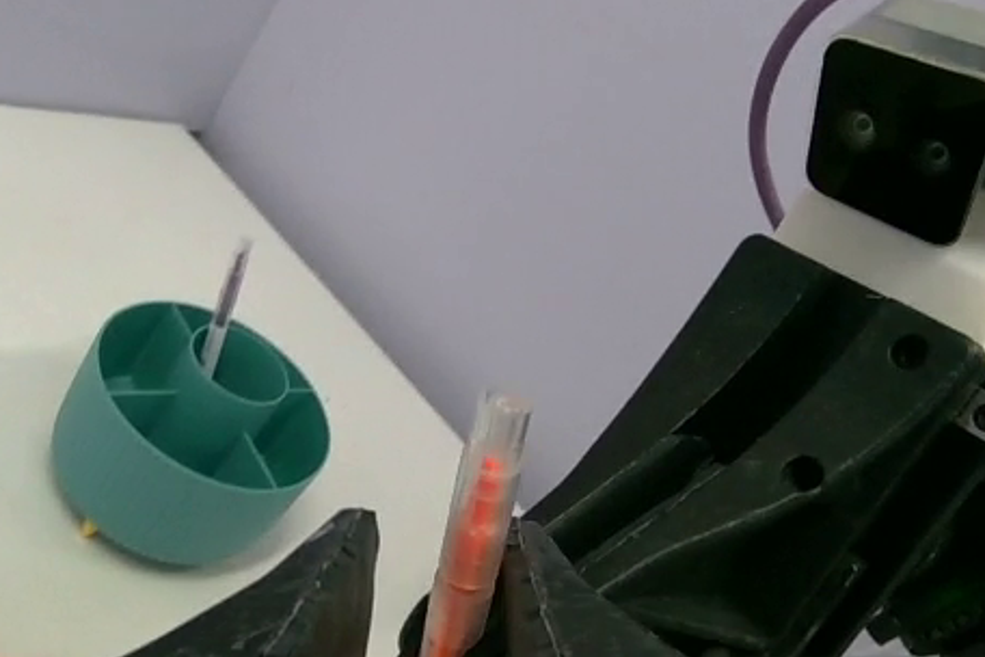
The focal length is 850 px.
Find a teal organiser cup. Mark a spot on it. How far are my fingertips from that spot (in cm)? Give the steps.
Where the fingertips would meet: at (434, 535), depth ≈ 14.9 cm
Teal organiser cup: at (139, 474), depth ≈ 44.2 cm
Forward = object depth - fingertip depth = 44.2 - 14.9 = 29.3 cm
Right of the fingertips ≈ -16.6 cm
Down from the fingertips ≈ 0.1 cm
Distance = √(forward² + right² + down²) = √(29.3² + (-16.6)² + 0.1²) = 33.7 cm
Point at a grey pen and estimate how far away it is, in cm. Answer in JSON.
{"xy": [217, 333], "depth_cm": 48.2}
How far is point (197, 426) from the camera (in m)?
0.475
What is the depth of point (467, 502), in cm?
12.6
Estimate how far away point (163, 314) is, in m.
0.517
